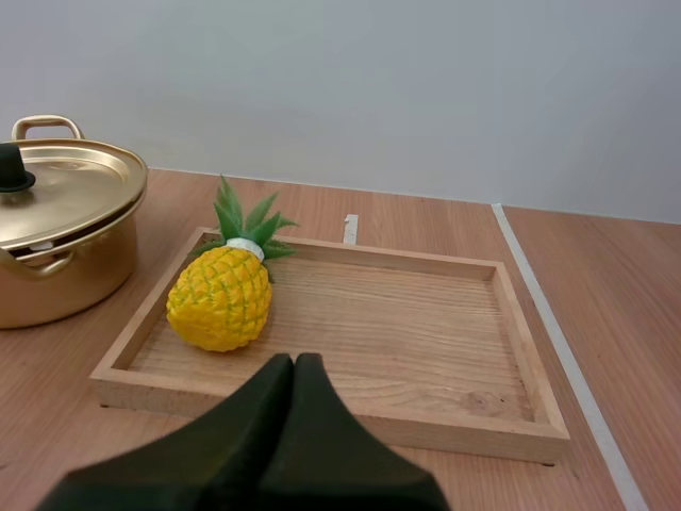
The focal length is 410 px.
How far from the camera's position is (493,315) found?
12.30 inches

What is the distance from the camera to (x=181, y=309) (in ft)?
0.760

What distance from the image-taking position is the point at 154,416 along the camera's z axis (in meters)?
0.233

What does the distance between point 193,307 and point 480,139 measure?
348 mm

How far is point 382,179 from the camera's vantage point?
475 mm

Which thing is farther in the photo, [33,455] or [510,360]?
[510,360]

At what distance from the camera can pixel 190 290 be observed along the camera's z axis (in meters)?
0.232

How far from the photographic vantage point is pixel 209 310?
0.749ft

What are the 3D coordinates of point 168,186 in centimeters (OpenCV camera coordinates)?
(-19.6, -8.1, 45.5)

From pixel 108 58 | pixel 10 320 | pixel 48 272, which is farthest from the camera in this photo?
pixel 108 58

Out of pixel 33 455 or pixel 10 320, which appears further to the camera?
pixel 10 320

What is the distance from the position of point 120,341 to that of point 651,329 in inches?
15.29

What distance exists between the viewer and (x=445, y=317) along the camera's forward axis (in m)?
0.308

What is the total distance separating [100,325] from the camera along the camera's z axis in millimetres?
285

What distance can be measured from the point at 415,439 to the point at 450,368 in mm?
58

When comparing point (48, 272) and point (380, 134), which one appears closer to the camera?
point (48, 272)

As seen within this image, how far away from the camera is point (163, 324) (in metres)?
0.279

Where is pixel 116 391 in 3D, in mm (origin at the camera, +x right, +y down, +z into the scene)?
(-128, 74, 228)

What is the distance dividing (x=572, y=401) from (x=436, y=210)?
0.248 meters

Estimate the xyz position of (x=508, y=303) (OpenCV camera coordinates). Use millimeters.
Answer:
(121, 33, 305)

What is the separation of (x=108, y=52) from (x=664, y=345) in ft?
1.864

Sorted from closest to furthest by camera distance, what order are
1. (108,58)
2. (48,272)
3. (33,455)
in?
(33,455) → (48,272) → (108,58)

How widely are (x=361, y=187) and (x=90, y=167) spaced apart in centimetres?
27.2
